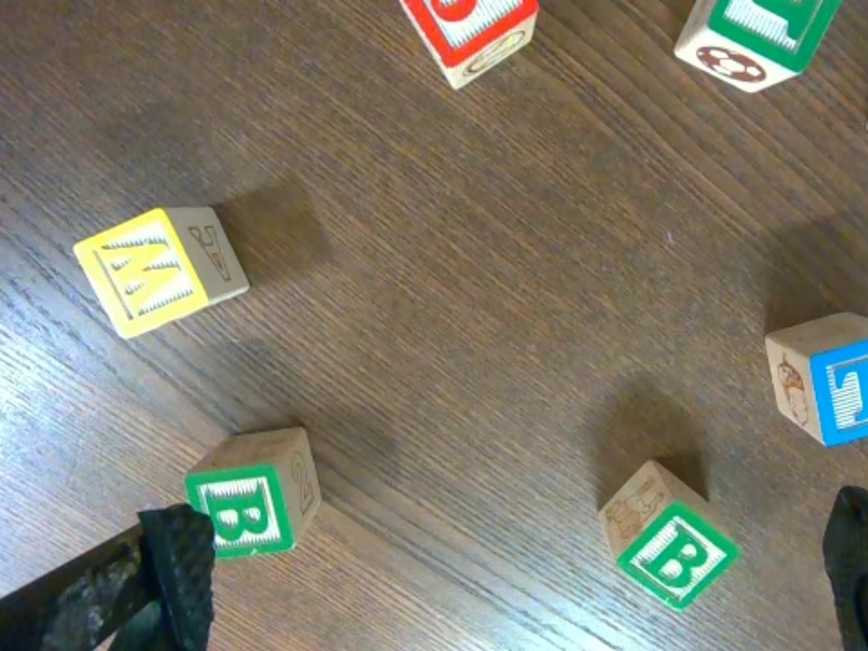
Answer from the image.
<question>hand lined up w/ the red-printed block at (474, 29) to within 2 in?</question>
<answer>No.</answer>
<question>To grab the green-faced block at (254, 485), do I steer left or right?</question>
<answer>left</answer>
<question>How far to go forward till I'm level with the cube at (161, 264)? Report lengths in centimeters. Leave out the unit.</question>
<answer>8.7</answer>
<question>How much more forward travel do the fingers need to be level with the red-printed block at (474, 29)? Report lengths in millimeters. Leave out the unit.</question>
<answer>103</answer>
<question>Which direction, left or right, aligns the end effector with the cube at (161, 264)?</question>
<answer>left</answer>
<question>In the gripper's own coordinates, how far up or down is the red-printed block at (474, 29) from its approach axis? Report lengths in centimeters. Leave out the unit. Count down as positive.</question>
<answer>-7.5</answer>
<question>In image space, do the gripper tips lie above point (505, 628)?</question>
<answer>Yes.</answer>
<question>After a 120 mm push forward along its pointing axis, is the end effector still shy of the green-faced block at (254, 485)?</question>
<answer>No.</answer>
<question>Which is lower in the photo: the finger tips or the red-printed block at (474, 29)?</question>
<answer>The finger tips.</answer>
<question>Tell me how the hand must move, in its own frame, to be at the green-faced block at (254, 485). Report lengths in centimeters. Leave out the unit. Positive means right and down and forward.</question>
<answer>[-7.6, 5.1, 7.0]</answer>
